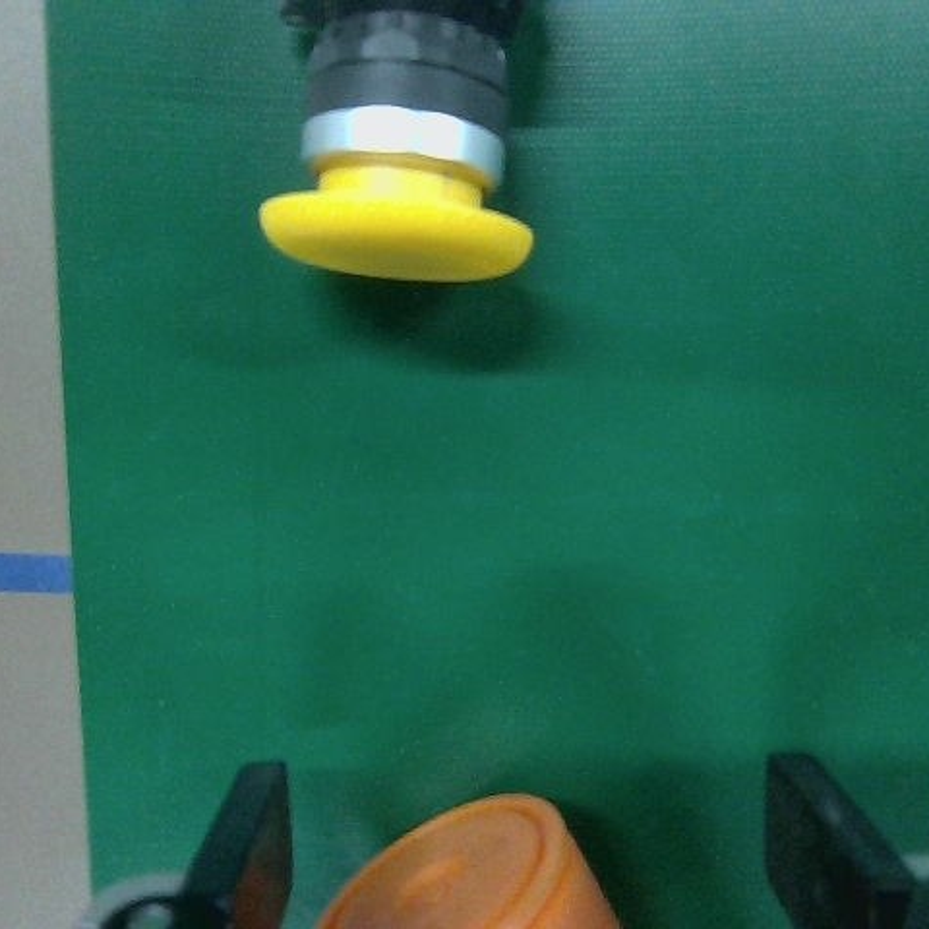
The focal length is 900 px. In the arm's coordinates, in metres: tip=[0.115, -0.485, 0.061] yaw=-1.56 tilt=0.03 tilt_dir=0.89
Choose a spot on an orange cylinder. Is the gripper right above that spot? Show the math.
Orange cylinder: pixel (498, 862)
Going straight down, the gripper lands at: (523, 788)
Gap right in the picture ≈ -0.005 m
Gap up in the picture ≈ 0.001 m
Picture right, in the arm's axes = (cos(yaw), sin(yaw)) = (cos(-1.56), sin(-1.56)) = (0.011, -1.000)
Picture up, in the arm's axes = (-sin(yaw), cos(yaw)) = (1.000, 0.011)
Move = gap right × picture right + gap up × picture up = -0.005 × (0.011, -1.000) + 0.001 × (1.000, 0.011) = (0.001, 0.005) m
New position = tip + move = (0.115, -0.485) + (0.001, 0.005) = (0.116, -0.480) m
Length of the move = √(0.001² + 0.005²) = 0.005 m
Lined up (within 0.02 m)? 0.005 < 0.02, so yes
